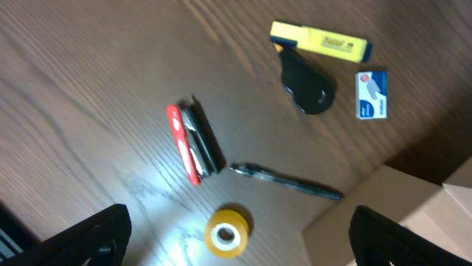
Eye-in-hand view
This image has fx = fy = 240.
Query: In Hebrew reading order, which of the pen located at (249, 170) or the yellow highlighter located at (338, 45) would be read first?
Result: the yellow highlighter
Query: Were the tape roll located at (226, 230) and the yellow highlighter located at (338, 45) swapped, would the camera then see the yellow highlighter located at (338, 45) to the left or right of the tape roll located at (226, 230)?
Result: left
